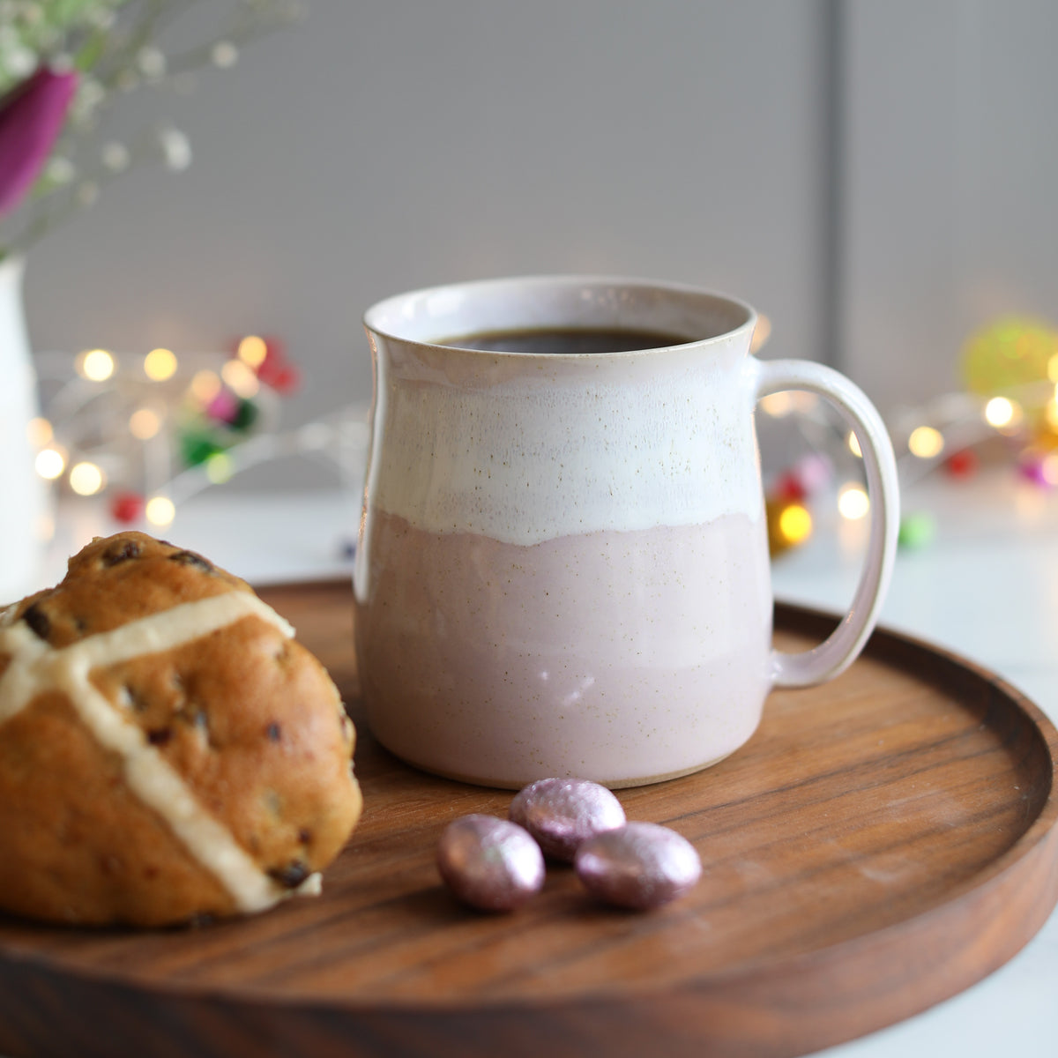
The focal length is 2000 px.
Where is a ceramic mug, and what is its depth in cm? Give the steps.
Location: (582, 534)
Endpoints: (561, 771), (603, 280)
Size in the image = sqrt((603 - 561)**2 + (771 - 280)**2) = 493 px
Real size ~ 10.1 cm
Depth = focal length * real size / size in the image = 2000 * 10.1 / 493 = 41.0 cm
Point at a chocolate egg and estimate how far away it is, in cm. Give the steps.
Location: (638, 866)
Endpoints: (576, 866), (700, 866)
Size in the image = 700 - 576 = 124 px
Real size ~ 2.3 cm
Depth = focal length * real size / size in the image = 2000 * 2.3 / 124 = 37.1 cm
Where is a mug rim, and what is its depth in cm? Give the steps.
Location: (556, 282)
Endpoints: (363, 314), (753, 308)
Size in the image = sqrt((753 - 363)**2 + (314 - 308)**2) = 390 px
Real size ~ 8.8 cm
Depth = focal length * real size / size in the image = 2000 * 8.8 / 390 = 45.1 cm
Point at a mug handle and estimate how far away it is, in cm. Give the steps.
Location: (879, 518)
Endpoints: (841, 376), (847, 665)
Size in the image = sqrt((847 - 841)**2 + (665 - 376)**2) = 289 px
Real size ~ 6.2 cm
Depth = focal length * real size / size in the image = 2000 * 6.2 / 289 = 42.9 cm
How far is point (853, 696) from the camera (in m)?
0.474
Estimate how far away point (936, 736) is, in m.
0.449
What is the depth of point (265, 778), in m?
0.361
